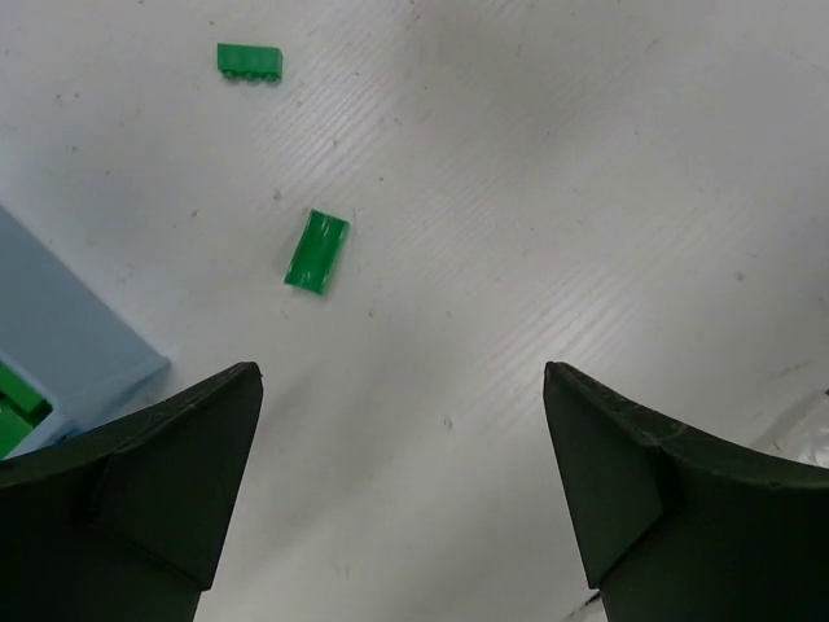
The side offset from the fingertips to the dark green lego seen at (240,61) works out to 6.3 centimeters left.
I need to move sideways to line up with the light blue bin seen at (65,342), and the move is 12.0 centimeters left.
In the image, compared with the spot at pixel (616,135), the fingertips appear lower.
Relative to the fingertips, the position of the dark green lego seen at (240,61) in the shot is higher.
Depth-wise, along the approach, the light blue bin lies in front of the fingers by 2.5 centimeters.
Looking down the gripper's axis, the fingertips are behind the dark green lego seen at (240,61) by 12.0 centimeters.
